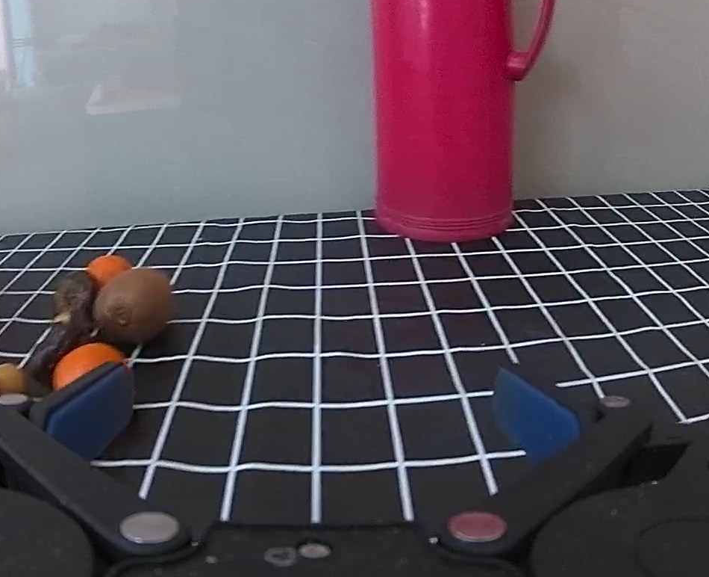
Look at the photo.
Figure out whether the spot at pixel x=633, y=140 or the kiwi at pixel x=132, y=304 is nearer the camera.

kiwi at pixel x=132, y=304

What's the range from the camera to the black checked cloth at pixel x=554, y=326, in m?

0.347

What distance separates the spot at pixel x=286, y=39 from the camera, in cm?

50.6

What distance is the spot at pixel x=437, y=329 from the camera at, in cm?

35.2

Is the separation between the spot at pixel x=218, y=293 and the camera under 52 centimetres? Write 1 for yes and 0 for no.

1

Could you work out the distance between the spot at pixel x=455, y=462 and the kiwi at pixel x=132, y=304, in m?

0.205

